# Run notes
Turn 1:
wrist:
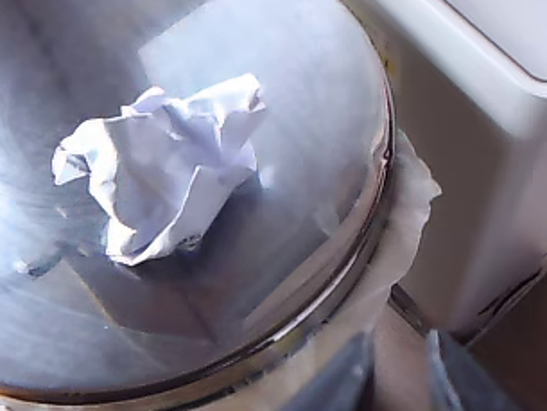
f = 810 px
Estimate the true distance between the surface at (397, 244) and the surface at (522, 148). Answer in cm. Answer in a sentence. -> The actual distance between the surface at (397, 244) and the surface at (522, 148) is close to 10.0 cm.
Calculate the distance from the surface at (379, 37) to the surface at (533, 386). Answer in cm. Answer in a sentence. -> The direct distance between the surface at (379, 37) and the surface at (533, 386) works out to 65.6 cm.
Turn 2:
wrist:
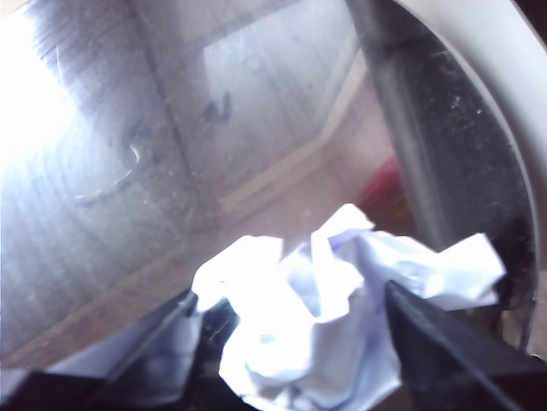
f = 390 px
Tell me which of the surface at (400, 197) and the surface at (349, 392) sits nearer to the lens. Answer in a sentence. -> Of the surface at (400, 197) and the surface at (349, 392), nearest the camera position is the surface at (349, 392).
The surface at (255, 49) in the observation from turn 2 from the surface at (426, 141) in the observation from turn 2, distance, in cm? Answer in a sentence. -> The straight-line distance between the surface at (255, 49) in the observation from turn 2 and the surface at (426, 141) in the observation from turn 2 is 10.1 cm.
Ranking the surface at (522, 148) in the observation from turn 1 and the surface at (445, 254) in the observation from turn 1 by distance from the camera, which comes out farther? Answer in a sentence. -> As for the surface at (522, 148) in the observation from turn 1 and the surface at (445, 254) in the observation from turn 1, the farther away is the surface at (445, 254) in the observation from turn 1.
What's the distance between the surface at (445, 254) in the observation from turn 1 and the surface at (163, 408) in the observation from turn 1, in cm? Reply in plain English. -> Straight-line distance, the surface at (445, 254) in the observation from turn 1 to the surface at (163, 408) in the observation from turn 1: 39.1 cm.
